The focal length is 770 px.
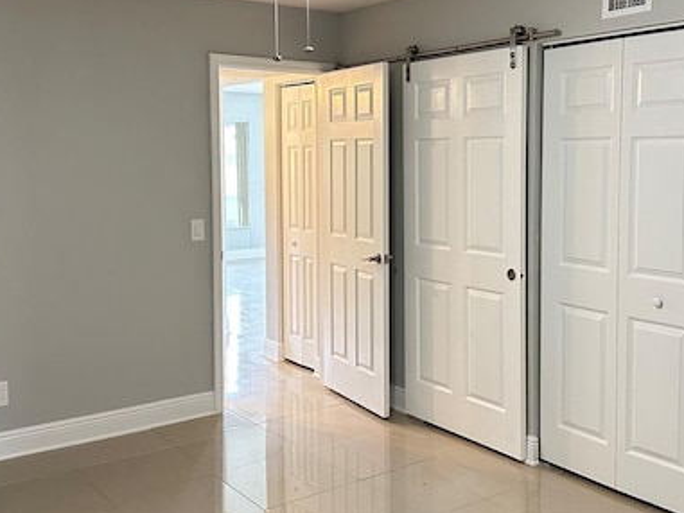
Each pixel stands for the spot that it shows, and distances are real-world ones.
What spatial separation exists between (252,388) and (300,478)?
4.77 feet

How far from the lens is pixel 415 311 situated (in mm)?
4353

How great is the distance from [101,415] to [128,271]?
0.77 meters

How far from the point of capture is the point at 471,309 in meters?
3.97

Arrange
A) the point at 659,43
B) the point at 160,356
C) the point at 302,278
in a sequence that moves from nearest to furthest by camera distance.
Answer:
the point at 659,43 → the point at 160,356 → the point at 302,278

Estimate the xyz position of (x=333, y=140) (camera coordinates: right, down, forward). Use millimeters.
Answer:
(-52, -707, 4637)

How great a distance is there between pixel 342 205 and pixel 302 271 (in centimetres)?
86

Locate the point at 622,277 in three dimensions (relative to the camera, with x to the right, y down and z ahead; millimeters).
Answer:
(1211, 88, 3263)

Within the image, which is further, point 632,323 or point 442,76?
point 442,76

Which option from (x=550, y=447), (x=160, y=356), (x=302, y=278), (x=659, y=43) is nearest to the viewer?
(x=659, y=43)

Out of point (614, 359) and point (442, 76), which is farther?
point (442, 76)

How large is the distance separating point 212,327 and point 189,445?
718 millimetres

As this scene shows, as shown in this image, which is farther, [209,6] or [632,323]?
[209,6]

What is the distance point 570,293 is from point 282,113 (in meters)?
2.68

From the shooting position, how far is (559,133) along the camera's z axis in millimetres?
3452

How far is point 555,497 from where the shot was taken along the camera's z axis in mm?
3400

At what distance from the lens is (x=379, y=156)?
4237 mm

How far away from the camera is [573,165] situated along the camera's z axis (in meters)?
3.41

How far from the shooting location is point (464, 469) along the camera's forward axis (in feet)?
12.3

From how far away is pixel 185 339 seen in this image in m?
4.47

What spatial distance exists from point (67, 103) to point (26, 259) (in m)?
0.81

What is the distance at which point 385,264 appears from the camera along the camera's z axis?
4.30 metres

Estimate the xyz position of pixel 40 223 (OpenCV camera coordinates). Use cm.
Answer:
(-152, -17, 394)
